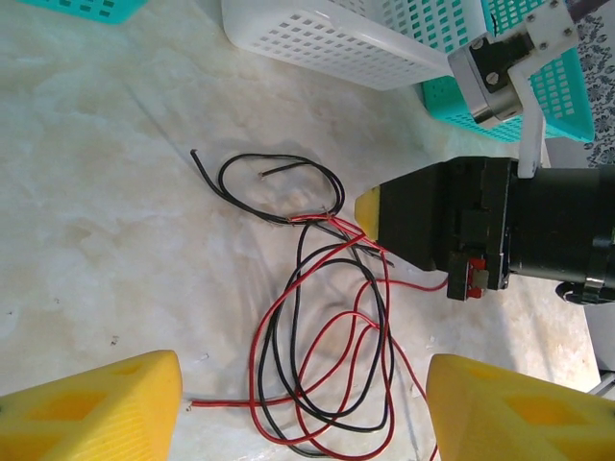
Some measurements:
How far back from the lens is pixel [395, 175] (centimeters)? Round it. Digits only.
41

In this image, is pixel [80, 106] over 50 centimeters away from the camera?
no

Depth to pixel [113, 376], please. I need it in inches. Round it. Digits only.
3

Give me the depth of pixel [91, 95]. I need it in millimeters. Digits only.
241

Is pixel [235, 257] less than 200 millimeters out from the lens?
no

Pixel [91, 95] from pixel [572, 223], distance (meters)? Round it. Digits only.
0.28

